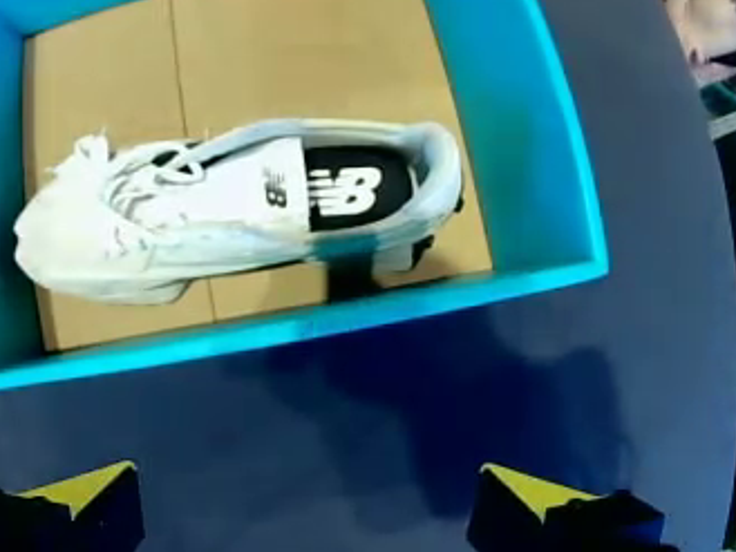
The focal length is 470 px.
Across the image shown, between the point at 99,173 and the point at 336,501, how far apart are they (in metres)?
0.287

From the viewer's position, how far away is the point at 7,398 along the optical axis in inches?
11.69

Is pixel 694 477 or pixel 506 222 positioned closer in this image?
pixel 506 222

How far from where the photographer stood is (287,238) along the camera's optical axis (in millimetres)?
225

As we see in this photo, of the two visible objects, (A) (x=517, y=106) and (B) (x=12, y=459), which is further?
(B) (x=12, y=459)

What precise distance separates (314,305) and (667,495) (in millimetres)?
419

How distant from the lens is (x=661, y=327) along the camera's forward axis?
1.259ft

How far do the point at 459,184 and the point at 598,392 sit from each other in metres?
0.253

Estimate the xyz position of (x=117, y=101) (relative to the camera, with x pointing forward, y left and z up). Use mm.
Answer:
(316, 193, 142)

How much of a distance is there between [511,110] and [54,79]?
35.5 centimetres

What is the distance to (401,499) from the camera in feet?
1.124

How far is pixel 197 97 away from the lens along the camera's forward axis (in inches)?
12.87

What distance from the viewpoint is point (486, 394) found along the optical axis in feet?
1.164

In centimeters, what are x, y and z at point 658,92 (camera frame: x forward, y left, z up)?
(39.7, -30.8, 19.2)

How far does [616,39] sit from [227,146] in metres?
0.410

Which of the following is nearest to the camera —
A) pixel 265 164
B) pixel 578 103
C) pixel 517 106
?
pixel 265 164

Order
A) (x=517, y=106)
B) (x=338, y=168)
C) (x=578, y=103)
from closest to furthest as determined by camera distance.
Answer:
(x=517, y=106) < (x=338, y=168) < (x=578, y=103)

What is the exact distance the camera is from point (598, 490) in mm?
371

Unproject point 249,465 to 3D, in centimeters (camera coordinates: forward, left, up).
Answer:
(32.6, 8.7, -14.3)

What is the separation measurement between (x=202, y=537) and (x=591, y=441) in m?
0.342

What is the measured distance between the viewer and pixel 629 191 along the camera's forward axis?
38.3cm

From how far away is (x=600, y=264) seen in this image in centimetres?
22.1

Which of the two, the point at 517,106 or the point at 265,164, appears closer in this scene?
the point at 265,164
